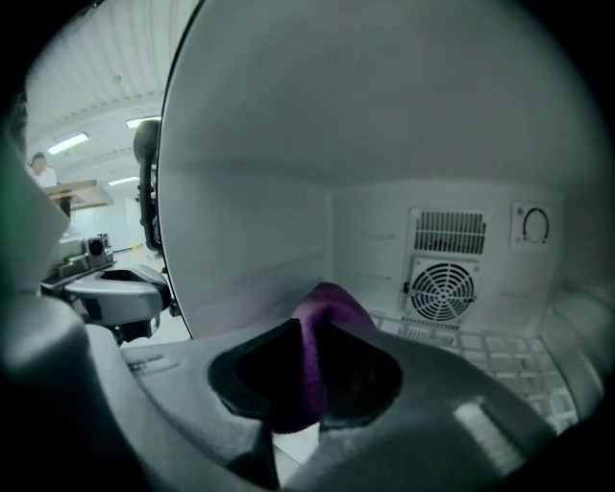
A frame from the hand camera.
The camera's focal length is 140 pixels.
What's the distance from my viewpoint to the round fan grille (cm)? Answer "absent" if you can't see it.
13.7 centimetres

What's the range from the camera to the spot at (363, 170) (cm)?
14.5 centimetres

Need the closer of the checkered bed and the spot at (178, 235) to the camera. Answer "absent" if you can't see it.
absent

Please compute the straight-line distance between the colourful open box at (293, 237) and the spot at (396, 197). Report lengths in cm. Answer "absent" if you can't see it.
absent

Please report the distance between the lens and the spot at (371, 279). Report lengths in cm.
20.4 centimetres

